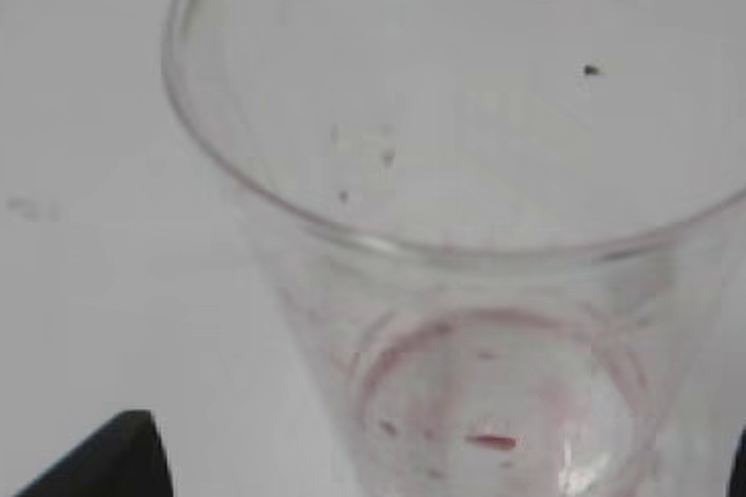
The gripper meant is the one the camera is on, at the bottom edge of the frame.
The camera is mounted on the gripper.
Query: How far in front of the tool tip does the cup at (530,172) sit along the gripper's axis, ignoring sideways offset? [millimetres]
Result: 100
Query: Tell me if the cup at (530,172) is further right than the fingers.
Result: yes
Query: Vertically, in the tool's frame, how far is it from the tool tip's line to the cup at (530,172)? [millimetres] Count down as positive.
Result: -8
